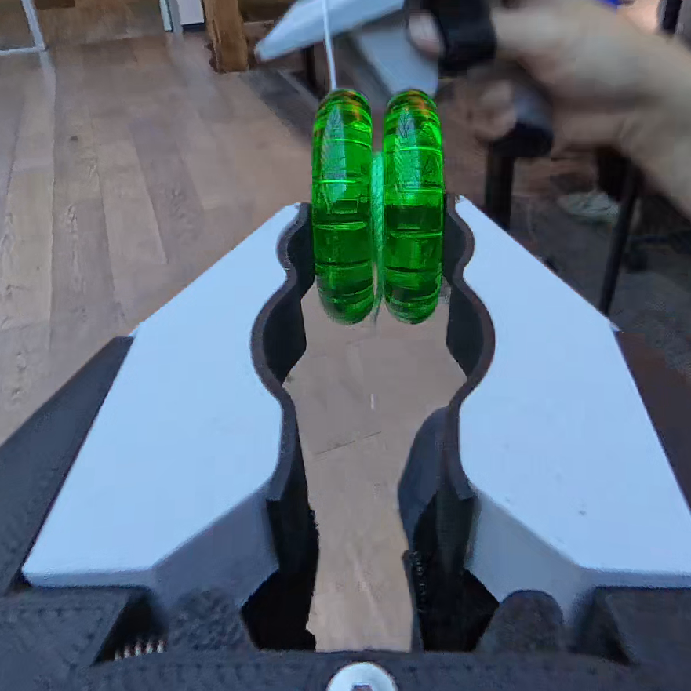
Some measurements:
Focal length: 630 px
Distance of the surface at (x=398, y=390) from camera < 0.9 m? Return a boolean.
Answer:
false
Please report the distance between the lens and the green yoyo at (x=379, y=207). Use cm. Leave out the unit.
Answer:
13.4
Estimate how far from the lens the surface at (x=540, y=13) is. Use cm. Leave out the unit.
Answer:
25.0
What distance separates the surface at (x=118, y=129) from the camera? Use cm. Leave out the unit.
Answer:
294.5
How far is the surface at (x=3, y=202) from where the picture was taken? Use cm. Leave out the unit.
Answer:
235.7
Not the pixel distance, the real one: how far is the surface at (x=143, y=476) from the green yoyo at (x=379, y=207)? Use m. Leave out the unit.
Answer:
0.079
